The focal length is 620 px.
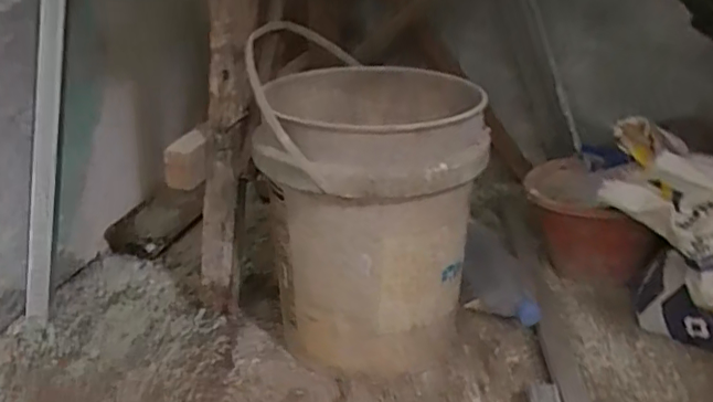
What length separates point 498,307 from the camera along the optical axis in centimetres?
100.5

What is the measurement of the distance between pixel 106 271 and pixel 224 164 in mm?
425

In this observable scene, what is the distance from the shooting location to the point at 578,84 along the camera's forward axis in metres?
1.18

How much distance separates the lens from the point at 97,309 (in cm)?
103.7

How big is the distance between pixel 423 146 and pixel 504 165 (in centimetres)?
76.1

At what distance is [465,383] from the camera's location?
0.83 metres

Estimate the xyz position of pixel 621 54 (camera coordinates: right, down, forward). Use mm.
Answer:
(471, -260, 1108)

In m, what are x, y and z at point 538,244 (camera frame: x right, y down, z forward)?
(0.329, 0.079, 1.130)

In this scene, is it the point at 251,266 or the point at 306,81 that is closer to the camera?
the point at 306,81

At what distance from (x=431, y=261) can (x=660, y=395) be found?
0.35 meters

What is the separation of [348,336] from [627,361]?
15.14 inches

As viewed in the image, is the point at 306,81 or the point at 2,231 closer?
the point at 306,81

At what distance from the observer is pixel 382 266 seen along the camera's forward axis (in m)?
0.76

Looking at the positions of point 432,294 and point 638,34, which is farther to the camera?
point 638,34

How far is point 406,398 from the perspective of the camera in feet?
2.66

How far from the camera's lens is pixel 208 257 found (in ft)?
3.04

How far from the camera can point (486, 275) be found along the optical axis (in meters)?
1.02

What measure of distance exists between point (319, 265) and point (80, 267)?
1.862 feet

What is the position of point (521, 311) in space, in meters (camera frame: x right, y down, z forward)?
(0.235, 0.158, 0.891)

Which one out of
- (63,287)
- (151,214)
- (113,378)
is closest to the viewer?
(113,378)

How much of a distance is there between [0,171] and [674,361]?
0.99m

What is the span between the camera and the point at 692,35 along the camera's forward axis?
41.75 inches

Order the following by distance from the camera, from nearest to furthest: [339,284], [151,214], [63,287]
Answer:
[339,284] < [63,287] < [151,214]
